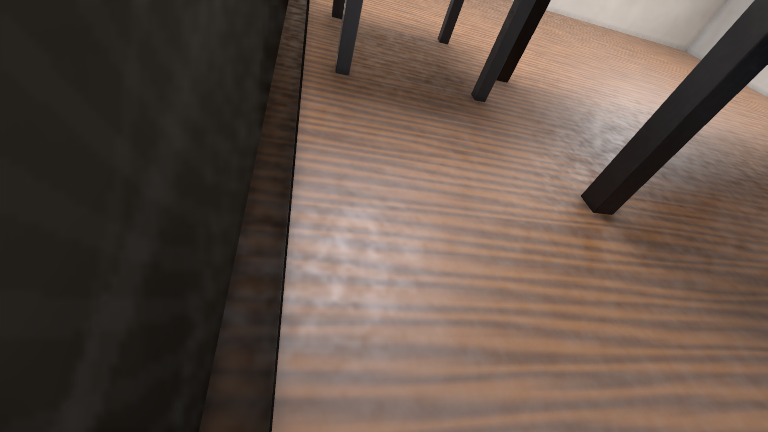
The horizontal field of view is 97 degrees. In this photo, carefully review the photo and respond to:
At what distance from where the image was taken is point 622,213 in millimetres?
1260

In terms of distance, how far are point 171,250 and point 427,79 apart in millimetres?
1569

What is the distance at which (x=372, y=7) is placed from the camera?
227.3 cm

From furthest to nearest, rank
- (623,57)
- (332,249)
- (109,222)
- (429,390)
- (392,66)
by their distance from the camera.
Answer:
(623,57), (392,66), (332,249), (429,390), (109,222)

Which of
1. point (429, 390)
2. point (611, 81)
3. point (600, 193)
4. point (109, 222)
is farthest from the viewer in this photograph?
point (611, 81)

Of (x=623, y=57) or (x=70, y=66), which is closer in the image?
(x=70, y=66)

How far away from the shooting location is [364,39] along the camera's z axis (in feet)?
5.981

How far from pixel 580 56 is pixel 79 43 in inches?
134.50

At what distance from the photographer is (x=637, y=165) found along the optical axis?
106.6cm

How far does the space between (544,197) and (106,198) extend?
123.5 centimetres

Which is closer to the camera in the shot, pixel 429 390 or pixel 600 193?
pixel 429 390

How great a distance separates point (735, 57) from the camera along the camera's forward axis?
0.848 meters

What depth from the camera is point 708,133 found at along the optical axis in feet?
7.341

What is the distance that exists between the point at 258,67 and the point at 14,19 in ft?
2.600

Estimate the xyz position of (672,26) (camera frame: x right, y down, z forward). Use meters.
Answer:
(3.629, -2.384, 4.330)

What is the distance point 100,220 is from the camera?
0.628 ft

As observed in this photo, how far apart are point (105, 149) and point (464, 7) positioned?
3.419 meters

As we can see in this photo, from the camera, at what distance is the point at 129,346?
244 millimetres

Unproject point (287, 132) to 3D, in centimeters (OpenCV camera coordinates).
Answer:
(-30.3, -26.2, 108.1)

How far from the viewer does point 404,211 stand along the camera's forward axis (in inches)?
37.97

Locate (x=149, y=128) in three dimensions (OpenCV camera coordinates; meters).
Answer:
(-0.167, -0.062, 0.245)

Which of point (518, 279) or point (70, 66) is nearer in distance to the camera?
point (70, 66)

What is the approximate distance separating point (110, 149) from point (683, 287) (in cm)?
139.0
